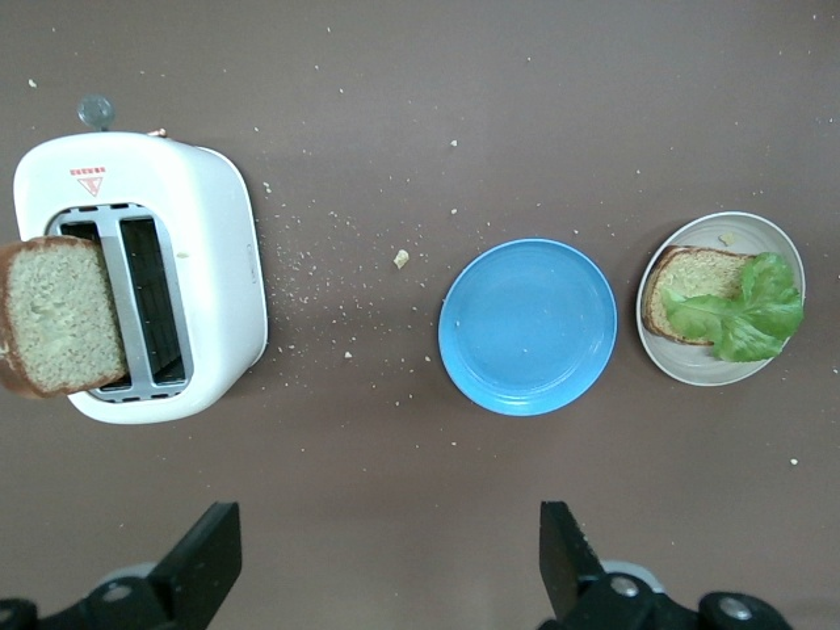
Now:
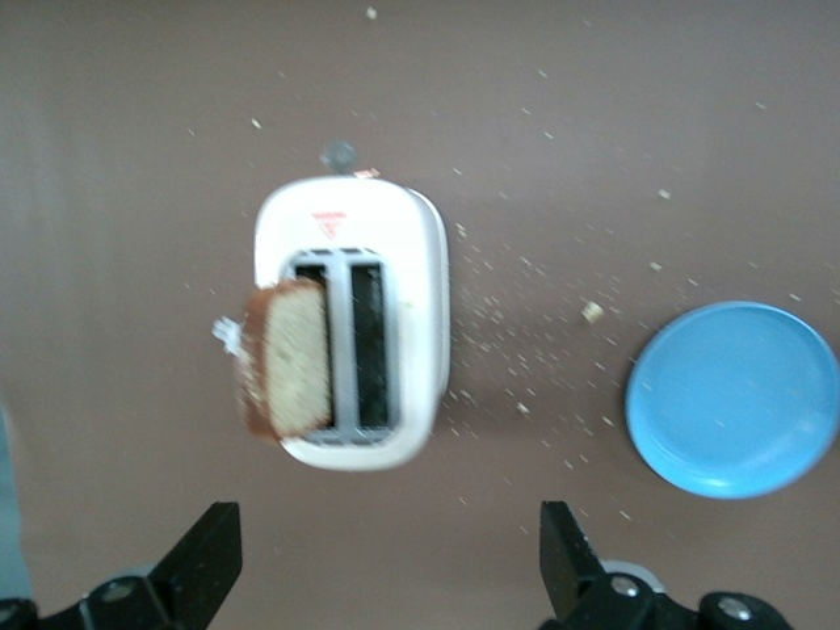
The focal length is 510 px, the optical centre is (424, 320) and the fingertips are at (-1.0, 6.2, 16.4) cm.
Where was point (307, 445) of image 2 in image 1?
[99, 403]
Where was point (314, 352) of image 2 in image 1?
[88, 308]
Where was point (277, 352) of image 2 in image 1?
[28, 307]
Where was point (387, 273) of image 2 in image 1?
[160, 226]
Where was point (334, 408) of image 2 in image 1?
[126, 365]
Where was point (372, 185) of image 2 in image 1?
[132, 139]
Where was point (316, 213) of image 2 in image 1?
[75, 169]
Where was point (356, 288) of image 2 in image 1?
[130, 242]
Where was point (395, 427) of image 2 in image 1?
[191, 376]
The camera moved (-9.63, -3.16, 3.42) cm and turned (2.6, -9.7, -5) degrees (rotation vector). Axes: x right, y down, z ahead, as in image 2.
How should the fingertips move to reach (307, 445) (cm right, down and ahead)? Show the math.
Match in image 1: (99, 403)
Lens distortion: small
Without the rotation = (99, 403) rotated by (-2.6, 9.7, 5) degrees = (202, 396)
Shift in x = 202 − 307 = -105 px
Pixels from centre = 202 − 424 = -222 px
Depth = (focal length × move right − pixels from centre × move ahead) / shift = (510 × (-9.63) − (-222) × 3.42) / (-105) = (-4911.3 − (-759.24)) / (-105) = -4152.06 / (-105) = 39.5 cm
Right of the camera = (x − centre x) × depth / focal length = (307 − 424) × 39.5 / 510 = -9.1 cm
Down from the camera = (y − centre y) × depth / focal length = (445 − 320) × 39.5 / 510 = 9.7 cm
Offset = (right, down, depth) − fingertips = (-9.1, 9.7, 39.5) − (-1.0, 6.2, 16.4) = (-8.1, 3.5, 23.1) cm
Between the fingers? no
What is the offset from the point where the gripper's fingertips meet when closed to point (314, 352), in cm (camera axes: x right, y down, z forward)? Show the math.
Match in image 1: (88, 308)
Lens distortion: small
Without the rotation = (88, 308) rotated by (-2.6, 9.7, 5) degrees = (202, 308)
Shift in x = 202 − 314 = -112 px
Pixels from centre = 202 − 424 = -222 px
Depth = (focal length × move right − pixels from centre × move ahead) / shift = (510 × (-9.63) − (-222) × 3.42) / (-112) = (-4911.3 − (-759.24)) / (-112) = -4152.06 / (-112) = 37.1 cm
Right of the camera = (x − centre x) × depth / focal length = (314 − 424) × 37.1 / 510 = -8.0 cm
Down from the camera = (y − centre y) × depth / focal length = (352 − 320) × 37.1 / 510 = 2.3 cm
Offset = (right, down, depth) − fingertips = (-8.0, 2.3, 37.1) − (-1.0, 6.2, 16.4) = (-7.0, -3.9, 20.7) cm
Between the fingers? no
